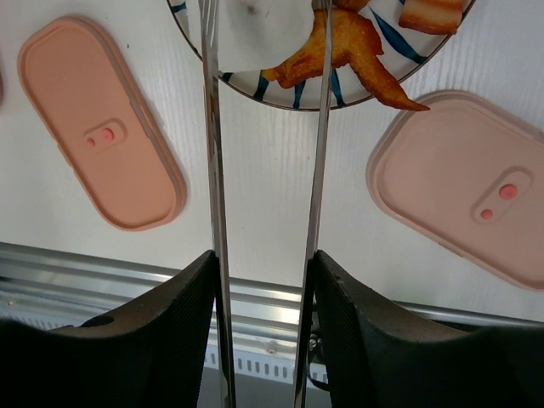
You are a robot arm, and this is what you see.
The plate at (409, 48) sits on which side of the fingers, left or right?
Answer: Right
After going 6.9 centimeters forward, am I still short of the plate at (409, 48)? (yes/no)
Answer: Yes
